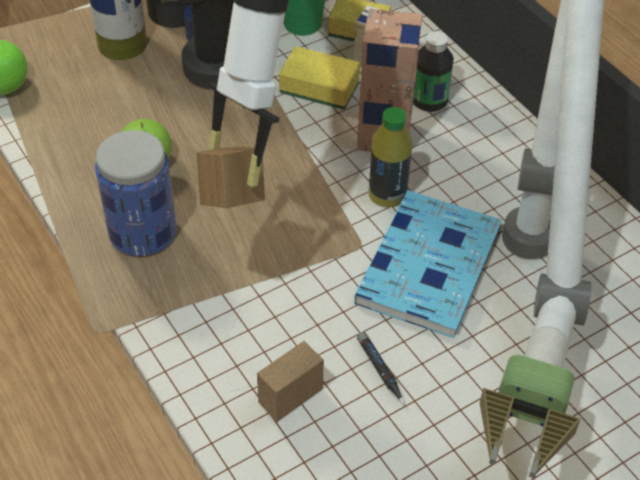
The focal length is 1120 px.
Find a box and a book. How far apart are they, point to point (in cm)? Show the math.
Box: pixel (387, 69), depth ≈ 145.7 cm
Book: pixel (428, 263), depth ≈ 142.2 cm
Gap in the image plane ≈ 25.7 cm
Depth gap = 145.7 - 142.2 = 3.5 cm
Distance = sqrt(gap in the image plane^2 + depth gap^2) = sqrt(25.7^2 + 3.5^2) = 25.9 cm
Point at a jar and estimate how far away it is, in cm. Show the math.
Location: (136, 192)
Opposite edges: (124, 131), (149, 254)
Size in pixels = sqrt((149 - 124)^2 + (254 - 131)^2) = 126 px
Physical size ≈ 16.4 cm
Depth = focal length * physical size / size in pixels = 1120 * 16.4 / 126 = 145.8 cm
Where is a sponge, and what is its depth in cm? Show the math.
Location: (319, 77)
Opposite edges: (312, 101), (325, 54)
Size in pixels = sqrt((325 - 312)^2 + (101 - 54)^2) = 49 px
Physical size ≈ 7.4 cm
Depth = focal length * physical size / size in pixels = 1120 * 7.4 / 49 = 169.1 cm
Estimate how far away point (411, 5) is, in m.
1.79
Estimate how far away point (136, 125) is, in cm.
150.8
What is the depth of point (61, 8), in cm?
319.9
